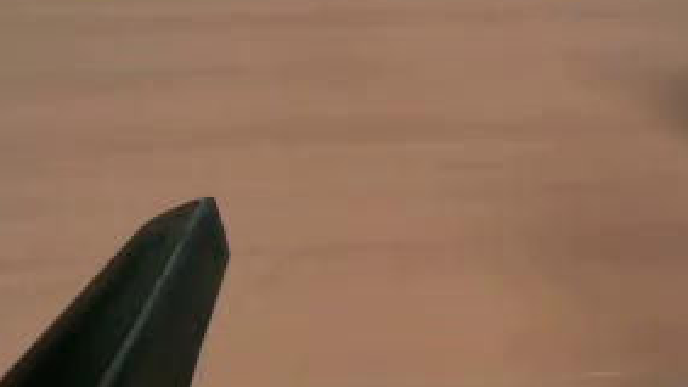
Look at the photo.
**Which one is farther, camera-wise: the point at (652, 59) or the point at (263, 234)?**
point at (652, 59)

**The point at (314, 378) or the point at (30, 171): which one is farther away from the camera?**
point at (30, 171)

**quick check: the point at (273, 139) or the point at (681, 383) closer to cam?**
point at (681, 383)

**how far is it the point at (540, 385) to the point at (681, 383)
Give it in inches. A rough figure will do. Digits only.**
3

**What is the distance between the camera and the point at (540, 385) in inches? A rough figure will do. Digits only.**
16

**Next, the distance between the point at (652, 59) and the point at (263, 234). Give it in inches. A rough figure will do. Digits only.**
16

